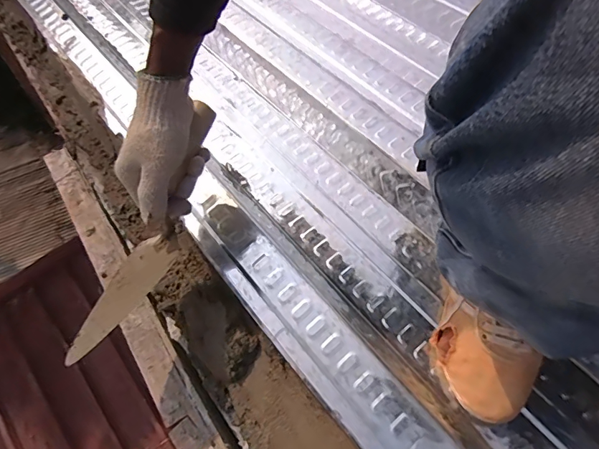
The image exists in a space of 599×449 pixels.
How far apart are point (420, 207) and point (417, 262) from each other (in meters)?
0.076

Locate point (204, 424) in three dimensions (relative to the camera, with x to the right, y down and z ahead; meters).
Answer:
(-0.110, 0.232, 0.495)

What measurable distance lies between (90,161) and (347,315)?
49.5cm

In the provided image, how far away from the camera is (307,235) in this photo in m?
0.586

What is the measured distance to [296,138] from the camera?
26.99 inches

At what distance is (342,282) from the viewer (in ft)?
1.781

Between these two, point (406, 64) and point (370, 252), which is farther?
point (406, 64)

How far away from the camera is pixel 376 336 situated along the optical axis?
503 millimetres

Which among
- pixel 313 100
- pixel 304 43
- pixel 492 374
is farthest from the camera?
pixel 304 43

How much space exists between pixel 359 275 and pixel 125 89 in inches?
19.52

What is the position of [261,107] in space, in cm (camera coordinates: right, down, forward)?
(-6.4, -20.1, 73.2)

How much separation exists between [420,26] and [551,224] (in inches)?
31.51

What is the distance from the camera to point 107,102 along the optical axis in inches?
27.60

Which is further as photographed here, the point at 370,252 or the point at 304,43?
the point at 304,43

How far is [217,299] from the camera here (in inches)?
20.04

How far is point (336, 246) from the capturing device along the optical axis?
576 millimetres

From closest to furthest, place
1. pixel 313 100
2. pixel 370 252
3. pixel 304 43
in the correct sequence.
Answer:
pixel 370 252, pixel 313 100, pixel 304 43

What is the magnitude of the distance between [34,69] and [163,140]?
578mm

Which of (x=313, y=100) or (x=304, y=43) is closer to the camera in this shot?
(x=313, y=100)

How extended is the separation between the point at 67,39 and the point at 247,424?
0.738m

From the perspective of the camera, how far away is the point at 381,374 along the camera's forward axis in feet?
1.448

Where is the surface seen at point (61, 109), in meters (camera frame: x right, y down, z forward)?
(-0.421, -0.204, 0.769)

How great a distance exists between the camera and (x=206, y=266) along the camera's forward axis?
564 mm
